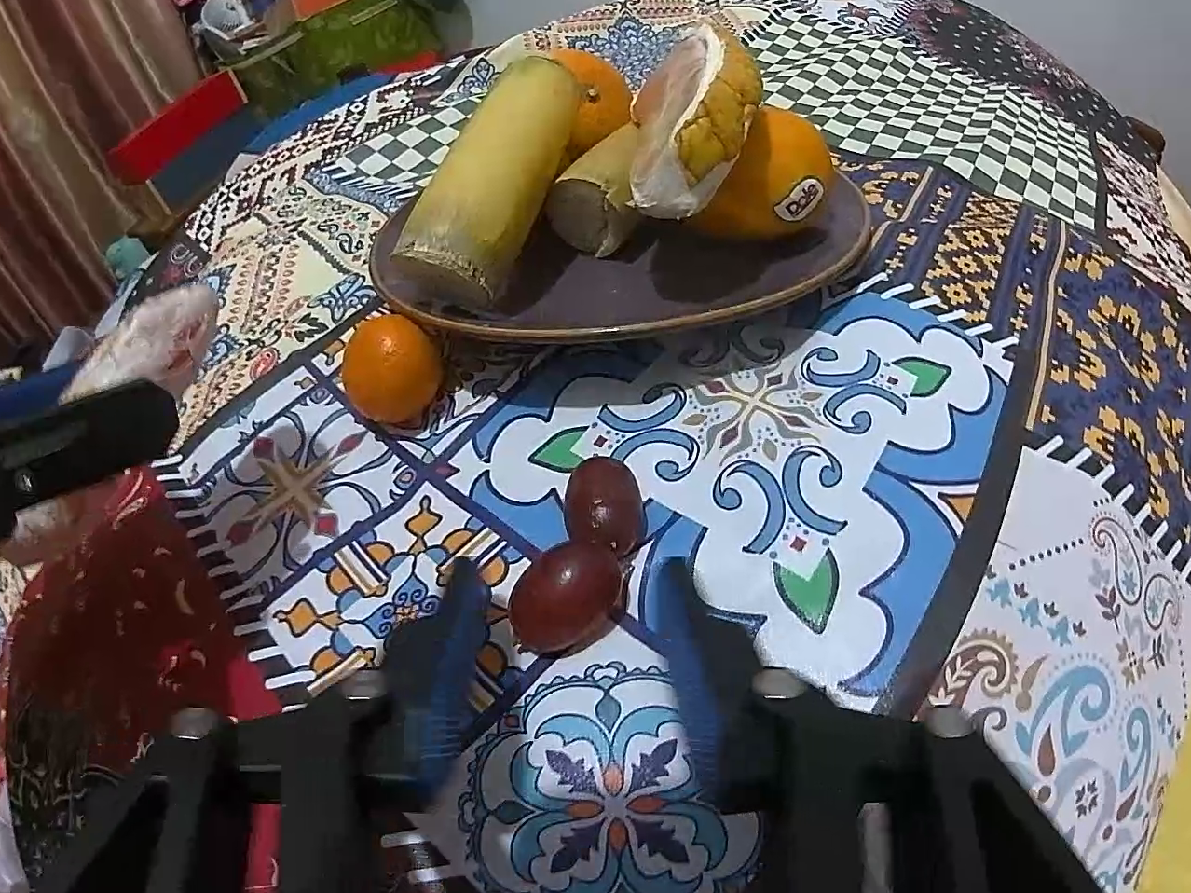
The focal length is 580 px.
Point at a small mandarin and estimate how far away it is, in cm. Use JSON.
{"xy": [391, 368], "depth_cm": 16.4}
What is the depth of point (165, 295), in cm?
11.0
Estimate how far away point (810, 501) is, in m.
0.126
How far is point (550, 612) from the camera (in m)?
0.116
